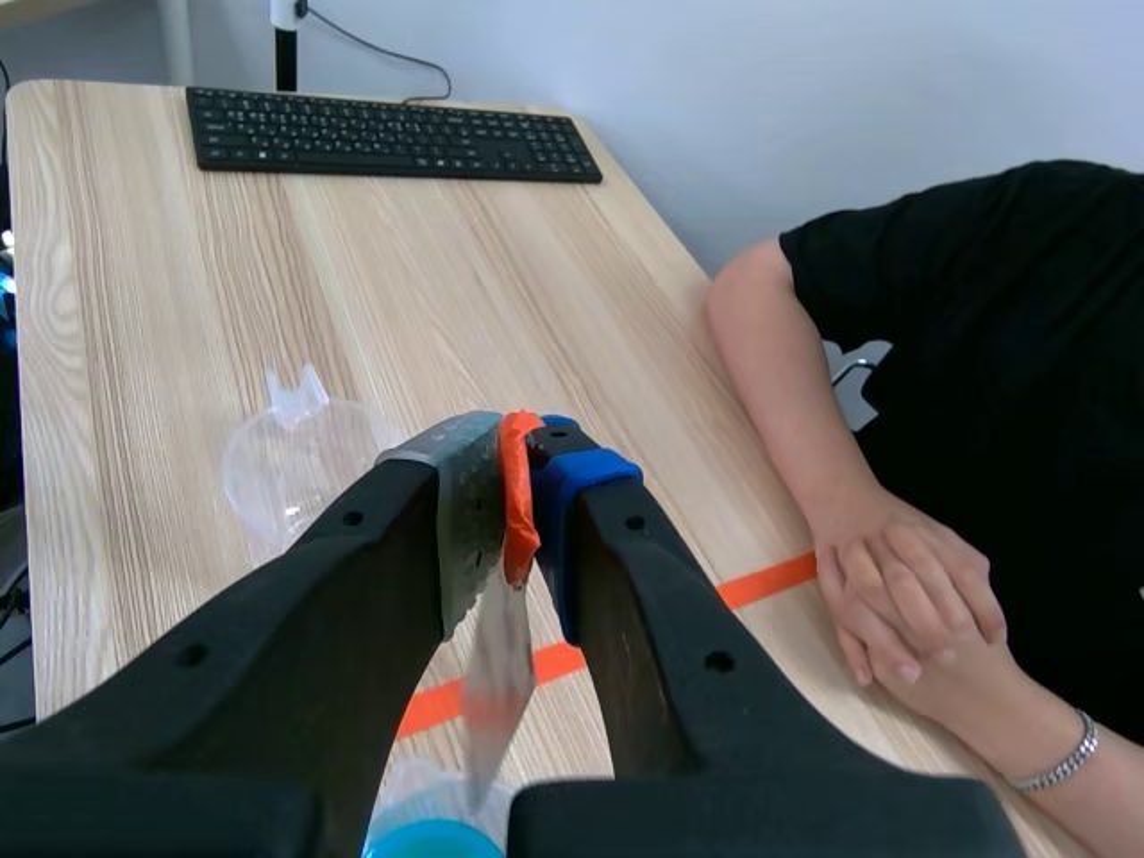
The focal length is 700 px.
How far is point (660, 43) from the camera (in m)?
0.800
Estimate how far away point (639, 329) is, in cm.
65.6
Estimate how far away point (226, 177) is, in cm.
62.5
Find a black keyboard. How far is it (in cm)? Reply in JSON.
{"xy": [243, 133], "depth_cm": 64.9}
